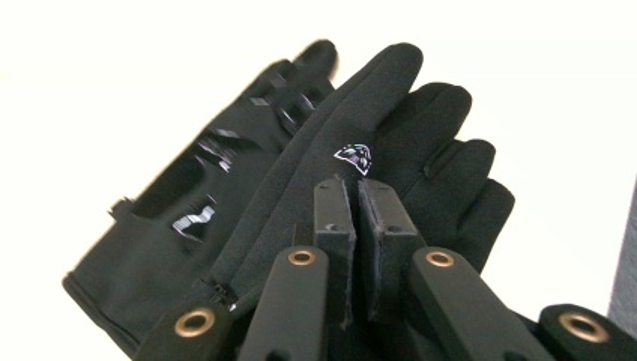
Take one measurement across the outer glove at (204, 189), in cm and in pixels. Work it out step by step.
Real span ≈ 21.4 cm
Endpoints: (91, 317), (333, 45)
Span in pixels = √((333 - 91)² + (317 - 45)²) = 364 px
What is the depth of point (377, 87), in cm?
13.5
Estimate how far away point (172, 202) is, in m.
0.190
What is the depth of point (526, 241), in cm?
16.7
